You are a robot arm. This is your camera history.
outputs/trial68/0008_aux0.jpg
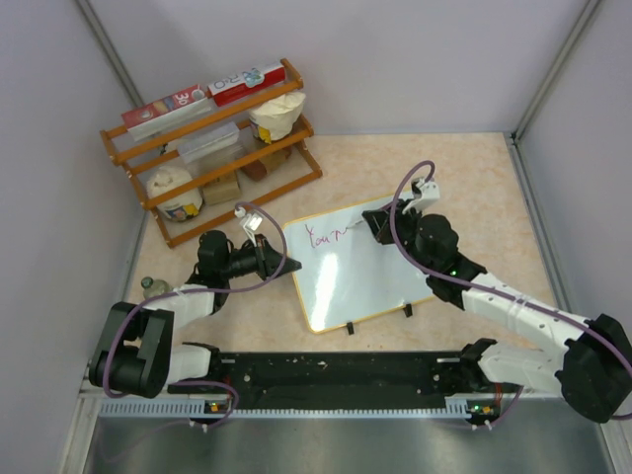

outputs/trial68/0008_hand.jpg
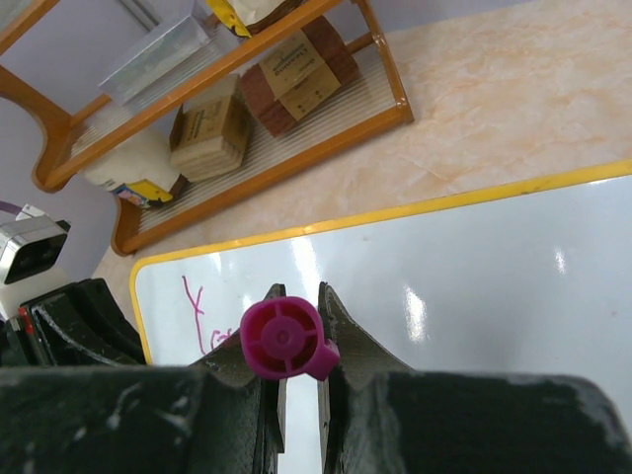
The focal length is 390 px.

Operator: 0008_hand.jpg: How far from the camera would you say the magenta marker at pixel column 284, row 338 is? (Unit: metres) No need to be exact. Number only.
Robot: 0.08
